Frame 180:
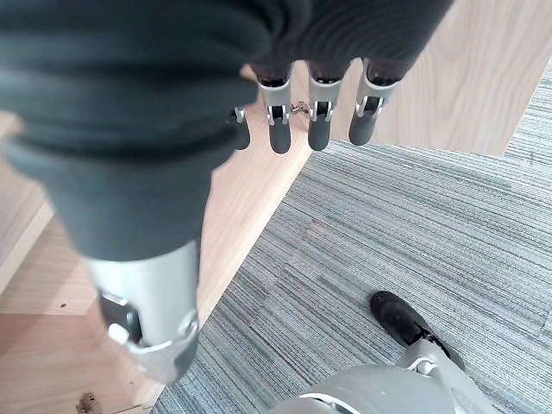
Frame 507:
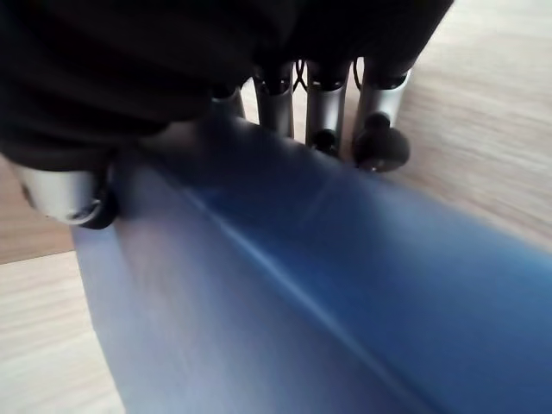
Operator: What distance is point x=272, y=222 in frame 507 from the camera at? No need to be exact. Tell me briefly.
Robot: Roughly 7 centimetres.
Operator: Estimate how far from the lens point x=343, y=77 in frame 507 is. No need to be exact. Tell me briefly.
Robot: Around 10 centimetres.
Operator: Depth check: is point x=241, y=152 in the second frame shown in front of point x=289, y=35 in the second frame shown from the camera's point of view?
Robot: no
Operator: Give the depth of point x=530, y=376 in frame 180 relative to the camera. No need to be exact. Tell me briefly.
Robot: Roughly 41 centimetres from the viewpoint.
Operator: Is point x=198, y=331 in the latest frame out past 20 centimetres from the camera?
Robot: no
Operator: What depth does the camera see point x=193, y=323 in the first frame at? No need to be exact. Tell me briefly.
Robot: Looks like 9 centimetres.
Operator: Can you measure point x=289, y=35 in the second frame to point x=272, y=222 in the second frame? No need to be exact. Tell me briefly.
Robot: Somewhere around 5 centimetres.
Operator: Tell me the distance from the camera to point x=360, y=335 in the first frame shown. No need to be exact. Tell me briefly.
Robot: Maybe 52 centimetres.
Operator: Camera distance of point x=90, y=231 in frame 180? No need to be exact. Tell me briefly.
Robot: Approximately 6 centimetres.
